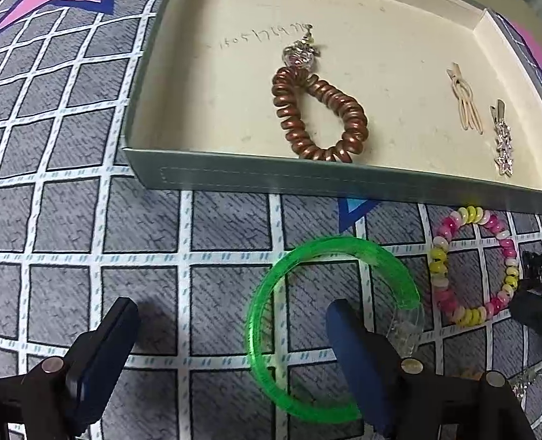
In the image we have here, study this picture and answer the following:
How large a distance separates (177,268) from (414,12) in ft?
0.951

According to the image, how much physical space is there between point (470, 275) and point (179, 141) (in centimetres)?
16.6

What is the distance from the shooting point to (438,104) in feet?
0.574

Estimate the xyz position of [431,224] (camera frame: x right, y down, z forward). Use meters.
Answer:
(0.085, 0.002, 0.149)

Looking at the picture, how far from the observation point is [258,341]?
0.114 metres

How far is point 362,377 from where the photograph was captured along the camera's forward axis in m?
0.077

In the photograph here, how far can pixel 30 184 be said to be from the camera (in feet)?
0.408

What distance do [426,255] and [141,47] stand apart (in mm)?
204

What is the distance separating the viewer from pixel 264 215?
0.451ft

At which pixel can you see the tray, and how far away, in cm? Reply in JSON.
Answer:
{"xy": [354, 183], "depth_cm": 12.8}

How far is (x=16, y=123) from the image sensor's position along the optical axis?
0.136m

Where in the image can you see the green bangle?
[329, 325]

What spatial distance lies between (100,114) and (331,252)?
13.6cm

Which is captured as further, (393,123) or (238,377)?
(393,123)

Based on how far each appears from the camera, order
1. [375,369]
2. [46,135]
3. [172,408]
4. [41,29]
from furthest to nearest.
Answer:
[41,29] → [46,135] → [172,408] → [375,369]

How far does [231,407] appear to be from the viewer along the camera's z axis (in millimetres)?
109

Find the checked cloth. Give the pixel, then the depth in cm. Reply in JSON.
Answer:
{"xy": [35, 229], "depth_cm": 11.9}

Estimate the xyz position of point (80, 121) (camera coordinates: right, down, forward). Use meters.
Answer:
(-0.102, -0.055, 0.141)

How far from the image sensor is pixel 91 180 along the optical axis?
0.130 metres

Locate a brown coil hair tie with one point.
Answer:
(321,113)

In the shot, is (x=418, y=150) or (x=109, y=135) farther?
(x=418, y=150)
